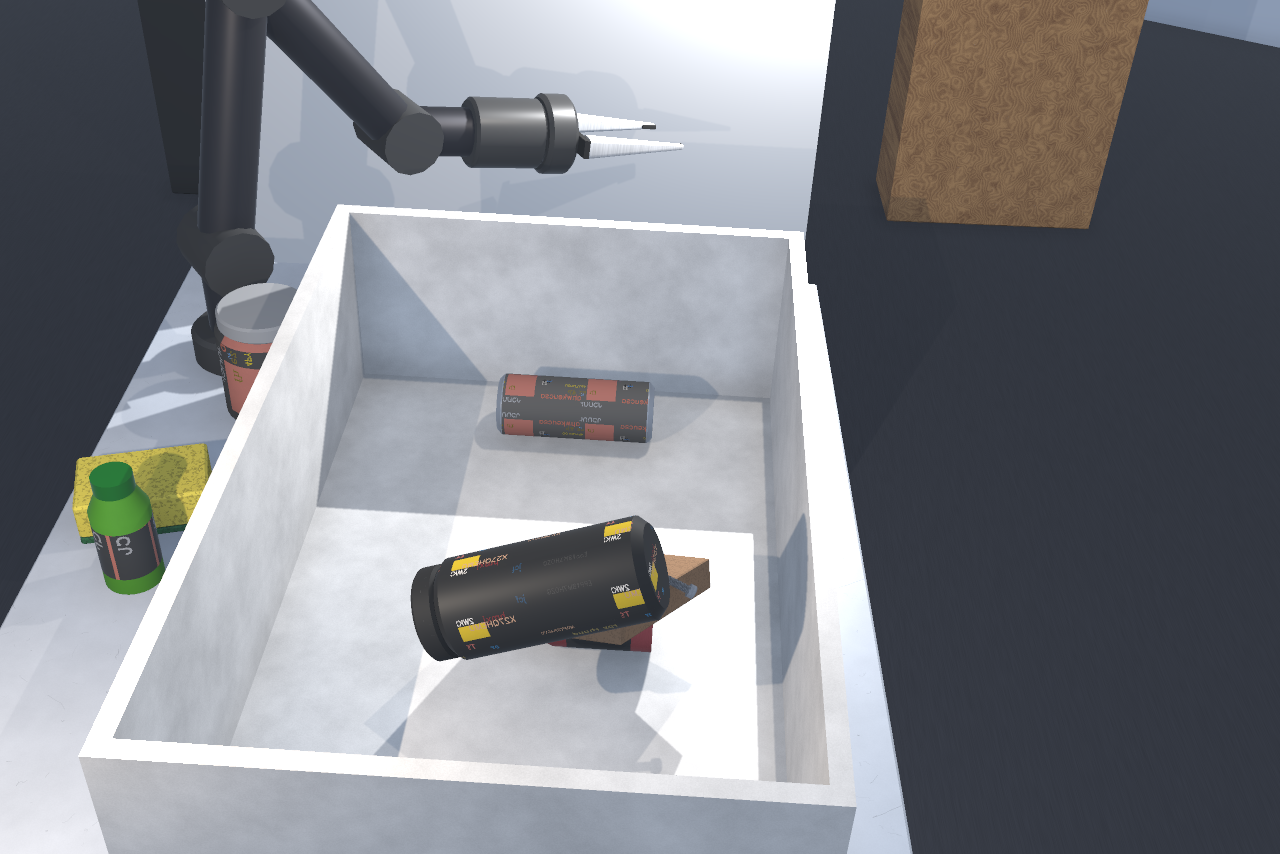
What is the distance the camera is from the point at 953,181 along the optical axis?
2.955 m

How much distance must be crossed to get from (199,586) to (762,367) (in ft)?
1.895

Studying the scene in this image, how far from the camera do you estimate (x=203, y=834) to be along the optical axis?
0.750 metres

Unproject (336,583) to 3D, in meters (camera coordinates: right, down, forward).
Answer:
(-0.232, 0.119, 1.062)

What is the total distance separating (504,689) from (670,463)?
0.289 m

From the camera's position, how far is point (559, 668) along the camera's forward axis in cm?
100.2

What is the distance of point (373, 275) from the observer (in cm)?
122.0

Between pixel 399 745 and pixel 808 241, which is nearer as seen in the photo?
pixel 399 745

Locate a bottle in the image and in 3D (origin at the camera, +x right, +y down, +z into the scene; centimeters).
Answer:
(124, 530), at (-37.5, 7.5, 101.2)

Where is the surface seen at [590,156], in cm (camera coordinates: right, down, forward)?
(-5.0, -27.1, 139.4)

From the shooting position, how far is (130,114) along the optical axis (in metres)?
3.289

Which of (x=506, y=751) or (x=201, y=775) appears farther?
(x=506, y=751)

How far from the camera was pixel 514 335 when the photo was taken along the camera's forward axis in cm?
125.1

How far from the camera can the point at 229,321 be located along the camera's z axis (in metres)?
1.161

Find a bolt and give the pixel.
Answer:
[683,587]

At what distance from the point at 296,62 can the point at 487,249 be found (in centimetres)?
23.3

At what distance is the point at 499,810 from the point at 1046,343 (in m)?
2.138

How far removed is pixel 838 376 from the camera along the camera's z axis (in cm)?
253.8

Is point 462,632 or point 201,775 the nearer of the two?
point 201,775
